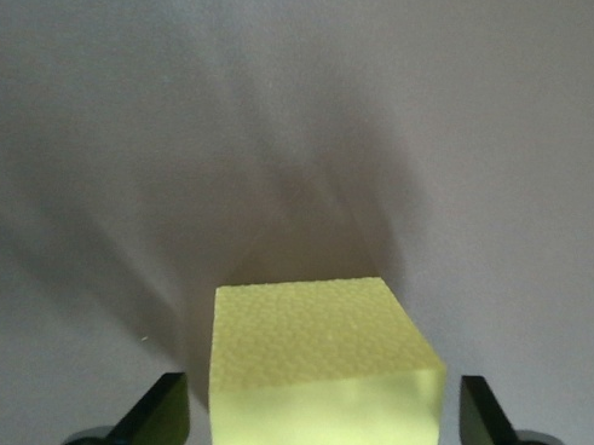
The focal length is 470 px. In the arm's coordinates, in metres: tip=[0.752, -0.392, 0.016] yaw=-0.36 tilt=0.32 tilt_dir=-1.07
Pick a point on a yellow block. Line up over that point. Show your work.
Yellow block: at (327, 380)
Going straight down, the gripper lands at: (324, 402)
Gap right in the picture ≈ -0.006 m
Gap up in the picture ≈ 0.037 m
Picture right, in the arm's axes = (cos(yaw), sin(yaw)) = (cos(-0.36), sin(-0.36)) = (0.936, -0.352)
Picture up, in the arm's axes = (-sin(yaw), cos(yaw)) = (0.352, 0.936)
Move = gap right × picture right + gap up × picture up = -0.006 × (0.936, -0.352) + 0.037 × (0.352, 0.936) = (0.007, 0.037) m
New position = tip + move = (0.752, -0.392) + (0.007, 0.037) = (0.759, -0.355) m
Distance to move = √(0.007² + 0.037²) = 0.038 m
Lined up before the move (within 0.02 m)? 0.038 ≥ 0.02, so no
